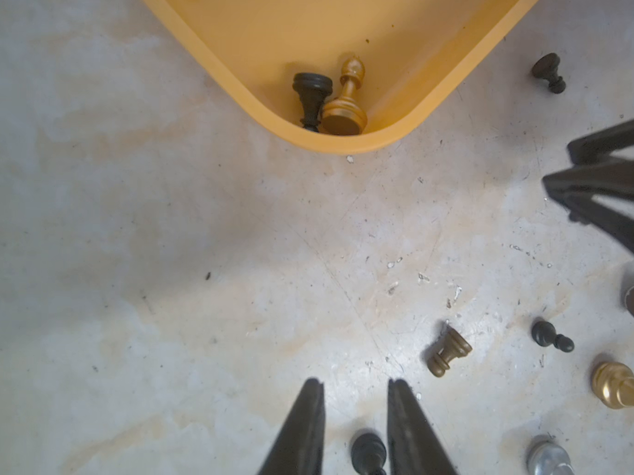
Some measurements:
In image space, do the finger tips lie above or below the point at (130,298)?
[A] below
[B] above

A

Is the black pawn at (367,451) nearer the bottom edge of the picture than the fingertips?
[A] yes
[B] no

A

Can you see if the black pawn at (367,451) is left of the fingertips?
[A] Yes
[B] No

B

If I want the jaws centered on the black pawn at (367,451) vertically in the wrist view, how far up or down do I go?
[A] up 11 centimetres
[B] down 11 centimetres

B

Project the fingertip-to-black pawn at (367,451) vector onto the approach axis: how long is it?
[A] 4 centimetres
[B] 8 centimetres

A

